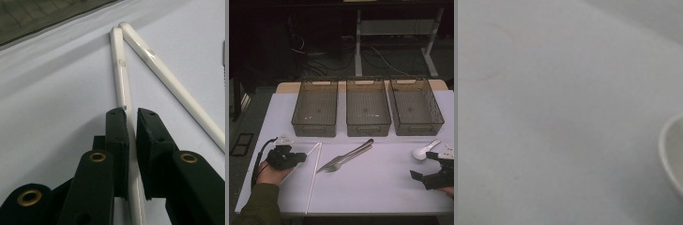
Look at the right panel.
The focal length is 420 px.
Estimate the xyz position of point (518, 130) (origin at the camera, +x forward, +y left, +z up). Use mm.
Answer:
(172, 22, -8)

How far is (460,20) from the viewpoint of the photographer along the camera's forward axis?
21.2 centimetres

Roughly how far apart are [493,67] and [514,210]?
0.072 m

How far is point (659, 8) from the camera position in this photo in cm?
21.6

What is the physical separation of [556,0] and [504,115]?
78 millimetres

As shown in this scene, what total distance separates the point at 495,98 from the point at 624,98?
0.183 ft

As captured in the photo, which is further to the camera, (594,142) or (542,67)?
(542,67)

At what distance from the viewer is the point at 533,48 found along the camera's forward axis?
0.199 m

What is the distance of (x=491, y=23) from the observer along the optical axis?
0.210 meters

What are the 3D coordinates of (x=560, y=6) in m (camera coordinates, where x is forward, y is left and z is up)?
(0.217, 0.006, 0.056)

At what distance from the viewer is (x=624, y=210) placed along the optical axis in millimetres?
153

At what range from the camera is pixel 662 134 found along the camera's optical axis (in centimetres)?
15.1

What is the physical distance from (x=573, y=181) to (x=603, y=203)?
0.044 feet

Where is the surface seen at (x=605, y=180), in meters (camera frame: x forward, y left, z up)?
(0.159, -0.012, -0.025)

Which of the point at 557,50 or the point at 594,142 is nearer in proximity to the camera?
the point at 594,142

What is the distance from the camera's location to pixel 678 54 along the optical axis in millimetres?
197

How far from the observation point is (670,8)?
0.708 feet

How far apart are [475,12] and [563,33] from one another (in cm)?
5.0

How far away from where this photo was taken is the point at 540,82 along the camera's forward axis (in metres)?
0.187
